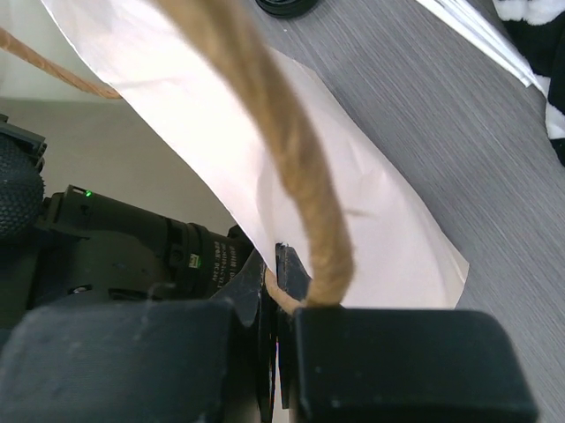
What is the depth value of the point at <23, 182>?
5.3 in from the camera.
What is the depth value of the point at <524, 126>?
14.0 in from the camera.
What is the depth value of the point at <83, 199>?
6.3 in from the camera.
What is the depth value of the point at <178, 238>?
7.2 in from the camera.
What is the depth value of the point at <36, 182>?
5.5 in from the camera.
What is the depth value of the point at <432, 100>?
15.1 in from the camera.
